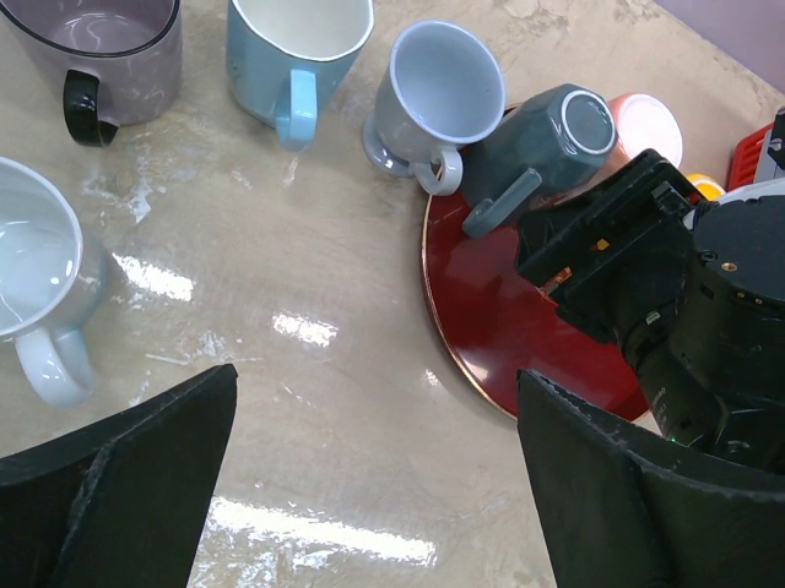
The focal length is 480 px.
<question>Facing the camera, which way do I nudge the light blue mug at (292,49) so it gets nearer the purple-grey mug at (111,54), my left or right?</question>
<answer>Right.</answer>
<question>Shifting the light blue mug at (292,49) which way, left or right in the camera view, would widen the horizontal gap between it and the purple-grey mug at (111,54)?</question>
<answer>Right.</answer>
